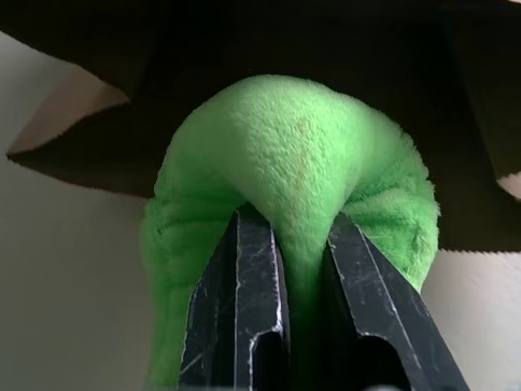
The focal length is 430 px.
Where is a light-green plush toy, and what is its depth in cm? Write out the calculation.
Position in the image: (294, 148)
Edges: (283, 77), (296, 379)
Apparent size = √((296 − 283)² + (379 − 77)²) = 302 px
True size ≈ 5.8 cm
Distance from the camera = focal length × true size / apparent size = 430 × 5.8 / 302 = 8.3 cm
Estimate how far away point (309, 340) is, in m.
0.069
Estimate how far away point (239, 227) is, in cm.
7.6
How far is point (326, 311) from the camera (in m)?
0.068
